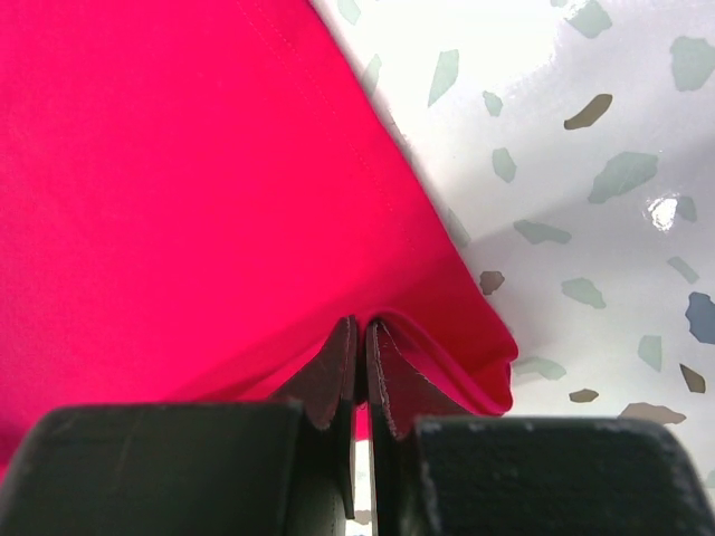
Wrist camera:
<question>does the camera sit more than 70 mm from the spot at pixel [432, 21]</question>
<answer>Yes.</answer>
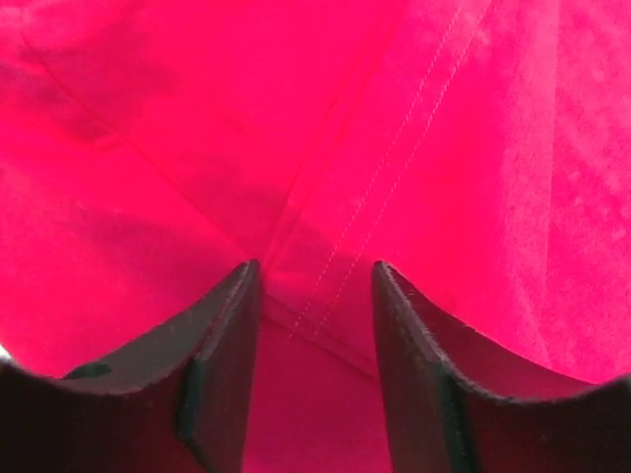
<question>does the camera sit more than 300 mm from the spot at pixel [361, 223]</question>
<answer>No.</answer>
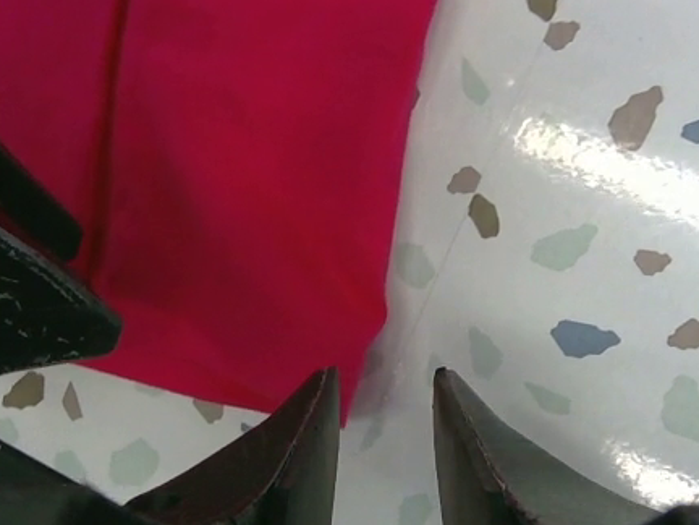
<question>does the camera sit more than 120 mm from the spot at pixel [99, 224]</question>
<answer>Yes.</answer>
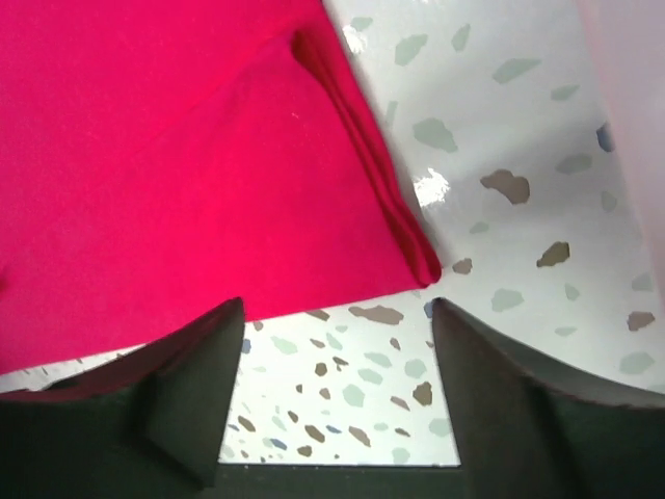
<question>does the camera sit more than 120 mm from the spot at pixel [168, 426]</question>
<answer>No.</answer>
